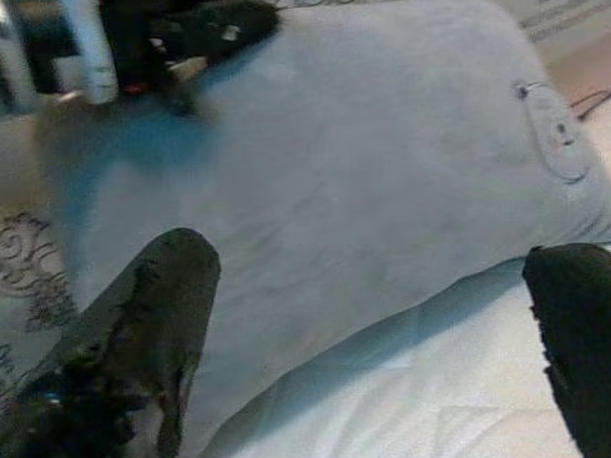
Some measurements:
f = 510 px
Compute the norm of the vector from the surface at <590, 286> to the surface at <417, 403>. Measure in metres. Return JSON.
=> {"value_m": 0.259}
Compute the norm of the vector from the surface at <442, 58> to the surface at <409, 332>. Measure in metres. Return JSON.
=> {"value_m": 0.195}
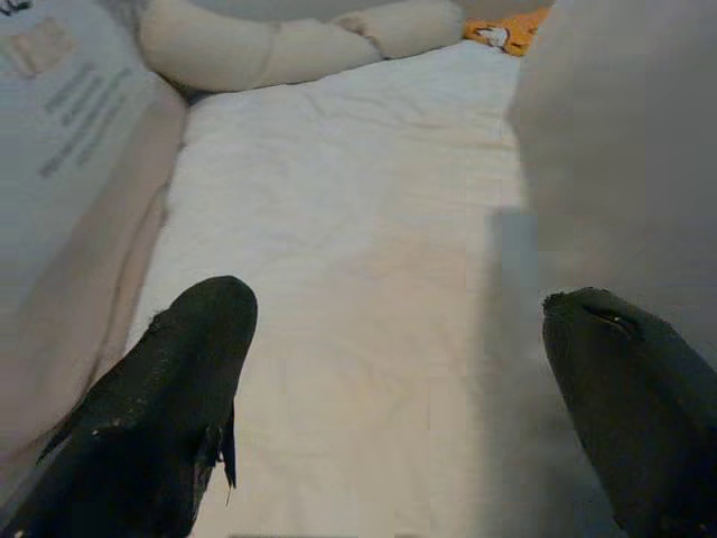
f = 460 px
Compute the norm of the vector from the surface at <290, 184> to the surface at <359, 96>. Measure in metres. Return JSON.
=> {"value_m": 0.349}
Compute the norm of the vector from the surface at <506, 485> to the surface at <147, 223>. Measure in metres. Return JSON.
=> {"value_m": 0.511}
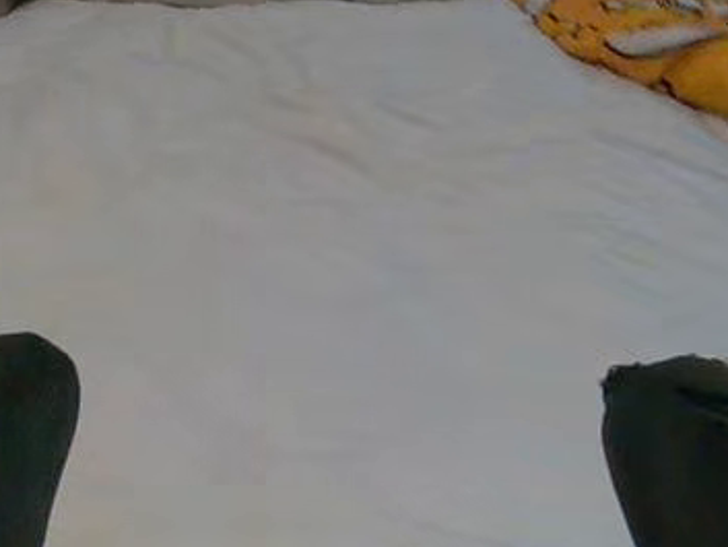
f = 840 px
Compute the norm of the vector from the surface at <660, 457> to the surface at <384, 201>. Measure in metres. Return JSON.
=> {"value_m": 0.559}
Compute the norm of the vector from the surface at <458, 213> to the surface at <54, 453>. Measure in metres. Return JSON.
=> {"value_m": 0.551}
